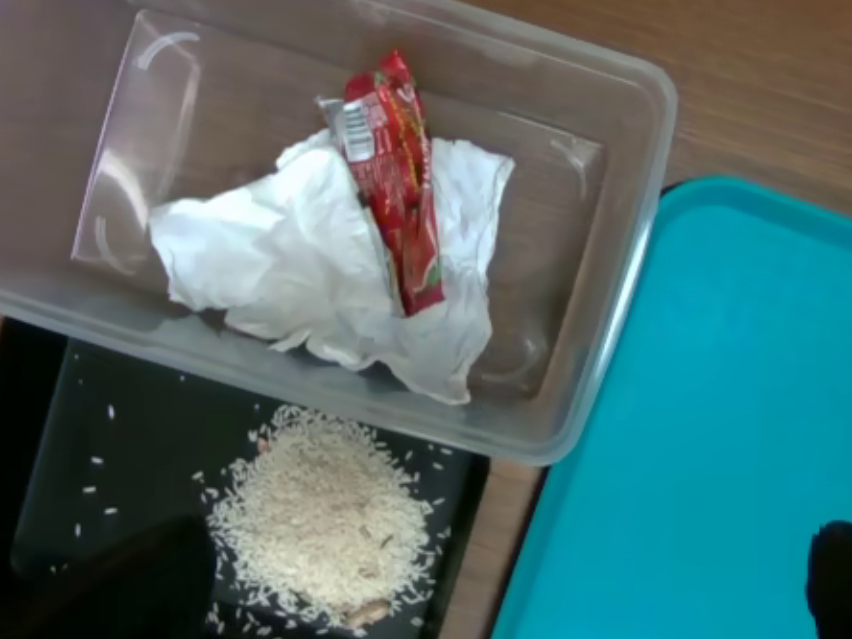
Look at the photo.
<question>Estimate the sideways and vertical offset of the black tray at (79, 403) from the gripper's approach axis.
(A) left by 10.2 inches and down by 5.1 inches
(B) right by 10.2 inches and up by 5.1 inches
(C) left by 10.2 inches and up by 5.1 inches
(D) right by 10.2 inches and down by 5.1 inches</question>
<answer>(A) left by 10.2 inches and down by 5.1 inches</answer>
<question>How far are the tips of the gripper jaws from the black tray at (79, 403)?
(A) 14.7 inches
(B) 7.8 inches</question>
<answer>(A) 14.7 inches</answer>
